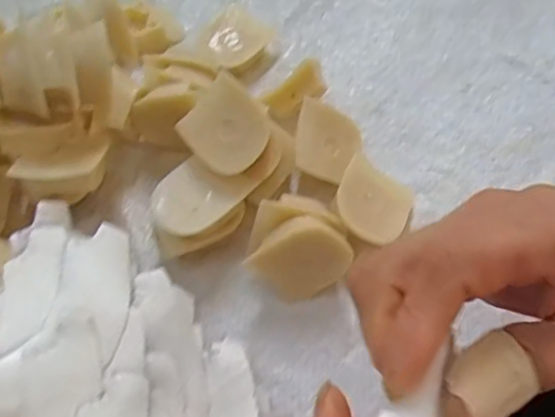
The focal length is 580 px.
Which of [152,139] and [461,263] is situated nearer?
[461,263]

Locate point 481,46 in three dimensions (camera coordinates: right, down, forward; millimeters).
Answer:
(128, -102, 364)

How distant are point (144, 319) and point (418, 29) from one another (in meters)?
0.252

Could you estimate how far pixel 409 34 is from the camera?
1.228ft

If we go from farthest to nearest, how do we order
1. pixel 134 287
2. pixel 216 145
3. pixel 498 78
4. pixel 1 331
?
pixel 498 78, pixel 216 145, pixel 134 287, pixel 1 331

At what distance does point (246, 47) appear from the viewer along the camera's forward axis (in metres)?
0.363

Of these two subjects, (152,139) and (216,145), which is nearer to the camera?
(216,145)

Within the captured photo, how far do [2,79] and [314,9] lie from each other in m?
0.208

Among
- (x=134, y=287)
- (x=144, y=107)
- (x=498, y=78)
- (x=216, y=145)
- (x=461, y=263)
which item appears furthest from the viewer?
(x=498, y=78)

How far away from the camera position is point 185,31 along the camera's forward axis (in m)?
0.386

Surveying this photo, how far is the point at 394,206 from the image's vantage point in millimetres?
299

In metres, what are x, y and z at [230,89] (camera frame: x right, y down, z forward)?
(-0.023, -0.059, 0.287)

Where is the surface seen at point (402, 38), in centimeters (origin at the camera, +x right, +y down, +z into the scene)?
(8.0, -10.9, 37.2)

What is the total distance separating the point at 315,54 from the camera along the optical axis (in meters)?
0.370

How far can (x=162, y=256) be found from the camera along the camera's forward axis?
1.000 ft

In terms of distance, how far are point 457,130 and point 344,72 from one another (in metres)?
0.077

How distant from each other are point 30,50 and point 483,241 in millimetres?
212

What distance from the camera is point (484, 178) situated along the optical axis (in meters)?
0.320

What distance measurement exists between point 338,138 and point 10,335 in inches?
7.21

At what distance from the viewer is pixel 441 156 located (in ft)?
1.078

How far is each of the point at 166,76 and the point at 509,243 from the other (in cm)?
22.0

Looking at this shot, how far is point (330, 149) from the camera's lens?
1.023 feet
